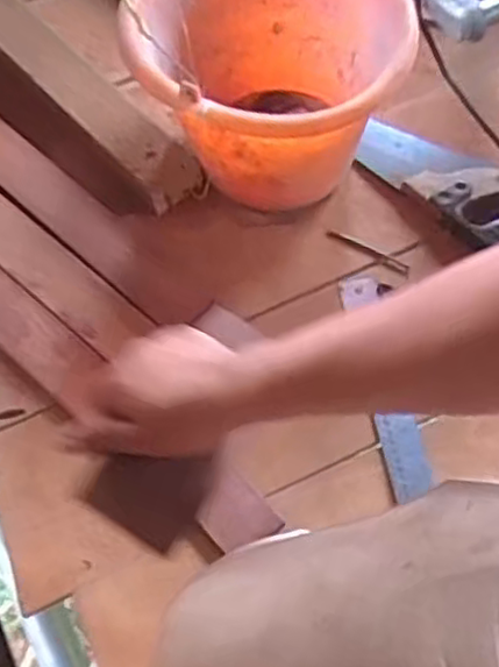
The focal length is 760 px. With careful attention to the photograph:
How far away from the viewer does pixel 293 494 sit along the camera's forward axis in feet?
2.448

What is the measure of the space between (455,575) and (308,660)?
91 mm

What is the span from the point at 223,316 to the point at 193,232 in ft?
0.355

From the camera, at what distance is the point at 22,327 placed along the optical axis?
839mm

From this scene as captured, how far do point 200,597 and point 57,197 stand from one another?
1.961 ft

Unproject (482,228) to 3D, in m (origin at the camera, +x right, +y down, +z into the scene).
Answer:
(0.263, -0.115, 0.862)

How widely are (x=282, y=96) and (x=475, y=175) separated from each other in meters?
0.263

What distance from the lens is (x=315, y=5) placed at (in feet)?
2.869

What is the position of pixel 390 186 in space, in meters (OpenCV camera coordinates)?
(0.167, -0.169, 0.911)

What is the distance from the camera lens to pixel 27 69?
988 millimetres

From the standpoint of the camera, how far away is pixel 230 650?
411 millimetres

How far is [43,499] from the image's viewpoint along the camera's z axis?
75.8 cm

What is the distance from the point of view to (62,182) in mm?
932

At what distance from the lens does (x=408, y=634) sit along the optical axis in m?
0.386

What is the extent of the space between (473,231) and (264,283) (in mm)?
243

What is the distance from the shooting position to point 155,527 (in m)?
0.508

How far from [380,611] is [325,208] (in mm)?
584

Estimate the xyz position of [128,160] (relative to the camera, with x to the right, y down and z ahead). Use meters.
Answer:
(-0.136, -0.194, 0.908)
